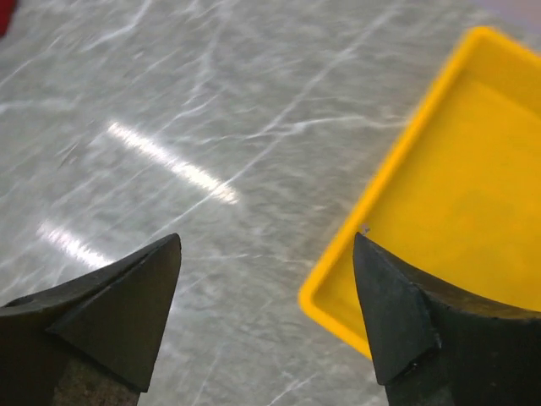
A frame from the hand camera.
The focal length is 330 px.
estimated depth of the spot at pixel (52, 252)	38.9 cm
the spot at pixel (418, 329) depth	8.0 cm
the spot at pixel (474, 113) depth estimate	41.5 cm
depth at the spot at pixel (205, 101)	42.0 cm
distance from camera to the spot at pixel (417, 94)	42.1 cm
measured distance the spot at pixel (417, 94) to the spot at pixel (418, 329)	40.6 cm
